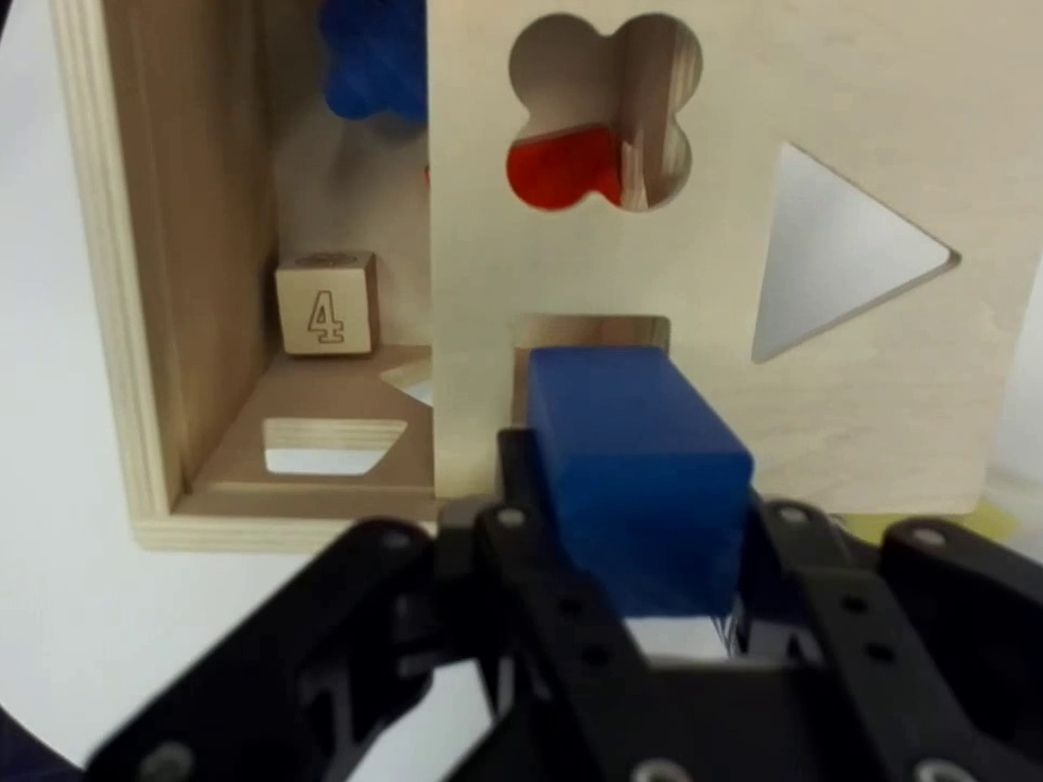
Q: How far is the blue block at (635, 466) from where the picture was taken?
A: Maybe 12.4 centimetres.
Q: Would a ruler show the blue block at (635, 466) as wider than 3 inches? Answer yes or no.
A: no
